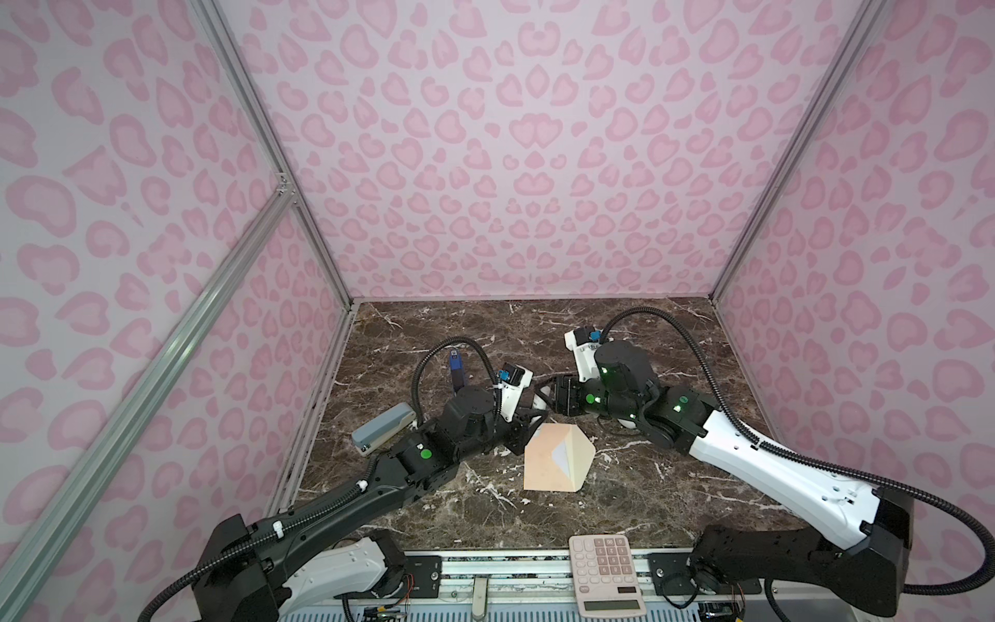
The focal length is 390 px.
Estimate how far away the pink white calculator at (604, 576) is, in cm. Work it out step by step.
Real span ≈ 11.8 cm
Edges: (574, 579), (635, 572)
Apparent span = √((635 - 574)² + (579 - 572)²) = 61 px
Distance from the camera = focal length · real span / apparent span = 390 · 11.8 / 61 = 75.4 cm
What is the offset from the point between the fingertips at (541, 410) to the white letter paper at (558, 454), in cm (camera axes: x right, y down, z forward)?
5.4, 13.9, 17.8
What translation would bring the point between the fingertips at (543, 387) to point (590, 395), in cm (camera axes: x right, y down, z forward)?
6.5, -0.2, -10.7
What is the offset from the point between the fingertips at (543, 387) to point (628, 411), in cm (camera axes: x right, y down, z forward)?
11.2, 1.3, -15.7
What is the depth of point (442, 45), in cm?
76.8
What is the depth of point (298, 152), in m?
0.91
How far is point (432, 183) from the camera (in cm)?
98.0
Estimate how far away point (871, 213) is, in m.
0.74
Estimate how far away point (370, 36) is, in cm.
75.4
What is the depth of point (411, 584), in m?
0.73
